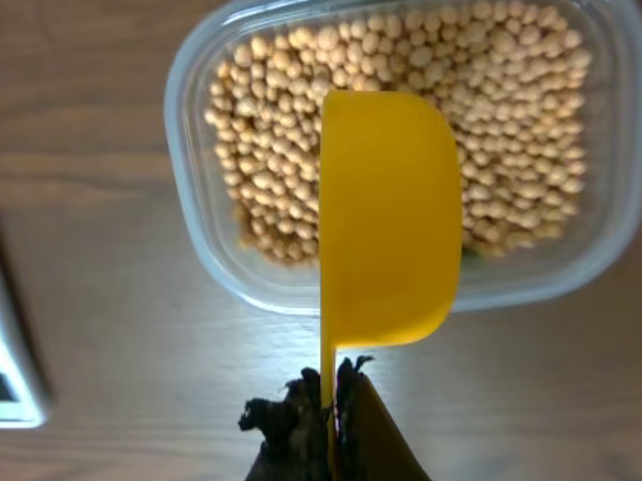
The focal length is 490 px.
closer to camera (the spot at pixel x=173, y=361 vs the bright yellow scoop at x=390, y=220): The bright yellow scoop at x=390, y=220.
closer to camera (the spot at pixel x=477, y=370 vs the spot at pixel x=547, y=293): The spot at pixel x=547, y=293.
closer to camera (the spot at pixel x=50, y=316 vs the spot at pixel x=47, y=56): The spot at pixel x=47, y=56.
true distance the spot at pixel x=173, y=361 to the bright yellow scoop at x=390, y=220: 23.1 cm.
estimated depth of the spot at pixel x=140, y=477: 32.8 cm.
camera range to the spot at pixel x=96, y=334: 29.3 cm.
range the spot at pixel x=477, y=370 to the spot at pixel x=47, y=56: 27.8 cm.
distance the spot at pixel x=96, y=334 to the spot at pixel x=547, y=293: 24.8 cm.
